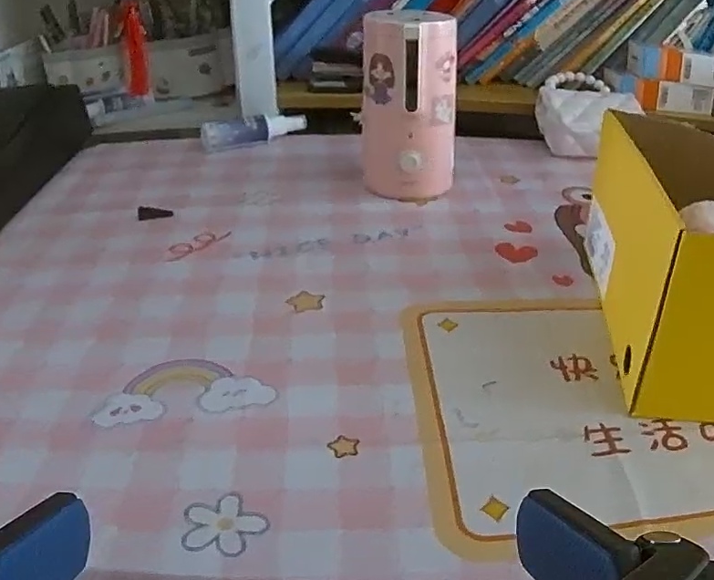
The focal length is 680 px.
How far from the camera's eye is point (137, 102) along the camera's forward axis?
0.86 metres

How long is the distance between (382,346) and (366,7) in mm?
535

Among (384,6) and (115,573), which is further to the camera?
(384,6)

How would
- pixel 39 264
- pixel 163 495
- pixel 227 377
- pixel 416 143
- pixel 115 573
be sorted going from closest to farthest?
1. pixel 115 573
2. pixel 163 495
3. pixel 227 377
4. pixel 39 264
5. pixel 416 143

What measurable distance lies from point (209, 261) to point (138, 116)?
42.7cm

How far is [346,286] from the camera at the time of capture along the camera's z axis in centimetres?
48.6

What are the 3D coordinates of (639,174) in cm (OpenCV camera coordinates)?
(17.2, -7.1, 38.5)

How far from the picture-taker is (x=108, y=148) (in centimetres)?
76.4

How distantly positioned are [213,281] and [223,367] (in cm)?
10.6

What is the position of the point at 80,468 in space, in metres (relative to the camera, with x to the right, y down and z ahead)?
(-0.144, 0.093, 0.327)

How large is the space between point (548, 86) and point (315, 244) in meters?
0.42

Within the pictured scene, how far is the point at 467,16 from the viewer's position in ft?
2.62

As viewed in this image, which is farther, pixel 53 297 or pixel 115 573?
pixel 53 297

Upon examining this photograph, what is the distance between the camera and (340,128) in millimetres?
805

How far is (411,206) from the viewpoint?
23.79 inches

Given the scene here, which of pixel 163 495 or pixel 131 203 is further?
pixel 131 203

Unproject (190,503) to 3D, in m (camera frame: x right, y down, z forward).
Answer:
(-0.080, 0.103, 0.310)

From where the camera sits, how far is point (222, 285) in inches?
19.10

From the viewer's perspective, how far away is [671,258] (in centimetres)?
31.5

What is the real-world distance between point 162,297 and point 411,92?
0.27m

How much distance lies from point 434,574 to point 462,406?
0.12 meters

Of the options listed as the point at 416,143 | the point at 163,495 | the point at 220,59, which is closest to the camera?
the point at 163,495

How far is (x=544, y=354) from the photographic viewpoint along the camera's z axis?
16.40 inches
